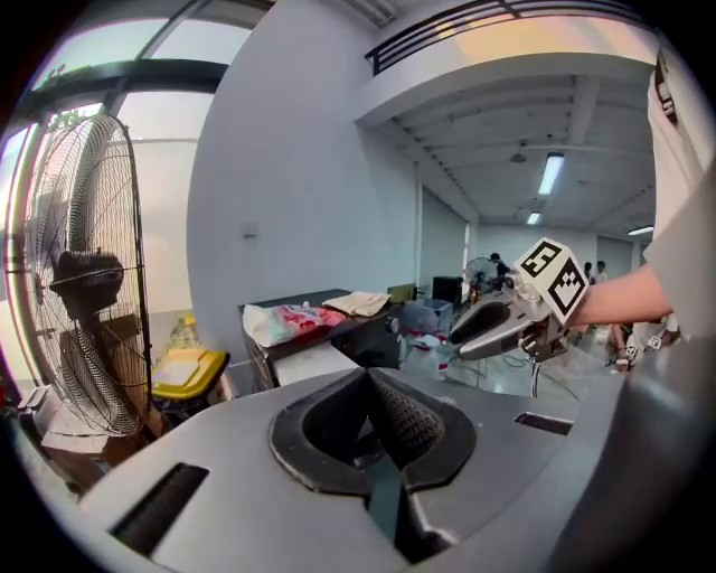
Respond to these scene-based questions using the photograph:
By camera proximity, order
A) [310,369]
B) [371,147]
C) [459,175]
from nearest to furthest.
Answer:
[310,369] < [371,147] < [459,175]

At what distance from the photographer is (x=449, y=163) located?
87.91 inches

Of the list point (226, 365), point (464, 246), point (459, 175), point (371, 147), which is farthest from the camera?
point (464, 246)

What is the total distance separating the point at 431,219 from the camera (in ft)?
9.110

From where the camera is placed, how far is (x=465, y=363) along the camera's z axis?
6.272ft

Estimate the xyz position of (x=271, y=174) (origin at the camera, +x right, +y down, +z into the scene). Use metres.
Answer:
(-0.574, -0.713, 0.887)

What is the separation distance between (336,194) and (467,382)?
2292mm

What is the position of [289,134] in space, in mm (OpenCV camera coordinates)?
(-499, -1046, 885)

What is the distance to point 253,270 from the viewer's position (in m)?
0.925

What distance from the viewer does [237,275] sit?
0.863 m

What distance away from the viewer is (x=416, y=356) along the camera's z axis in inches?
46.88

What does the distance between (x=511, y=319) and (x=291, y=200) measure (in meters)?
1.236

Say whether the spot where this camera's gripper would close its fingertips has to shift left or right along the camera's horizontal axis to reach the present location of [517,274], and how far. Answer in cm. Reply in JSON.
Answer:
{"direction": "right", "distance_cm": 21.4}

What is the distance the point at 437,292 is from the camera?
2.667m

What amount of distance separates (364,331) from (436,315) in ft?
4.691

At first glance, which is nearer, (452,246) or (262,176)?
(262,176)

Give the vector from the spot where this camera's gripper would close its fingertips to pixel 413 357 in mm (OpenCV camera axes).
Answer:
(388, 495, 1092)

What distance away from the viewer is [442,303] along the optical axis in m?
2.055

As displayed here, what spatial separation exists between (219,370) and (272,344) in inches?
24.40

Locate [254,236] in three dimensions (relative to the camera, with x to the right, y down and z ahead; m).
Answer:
(-0.645, -0.297, 0.902)

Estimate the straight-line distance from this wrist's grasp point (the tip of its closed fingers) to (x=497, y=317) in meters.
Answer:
0.230

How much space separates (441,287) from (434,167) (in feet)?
6.492

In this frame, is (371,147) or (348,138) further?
(371,147)

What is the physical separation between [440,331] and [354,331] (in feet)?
4.799

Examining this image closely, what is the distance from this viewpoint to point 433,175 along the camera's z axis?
2.402m

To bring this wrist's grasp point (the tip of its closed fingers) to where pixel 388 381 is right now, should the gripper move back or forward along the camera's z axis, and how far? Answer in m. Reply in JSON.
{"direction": "back", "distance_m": 0.020}

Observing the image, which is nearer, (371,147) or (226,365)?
(226,365)
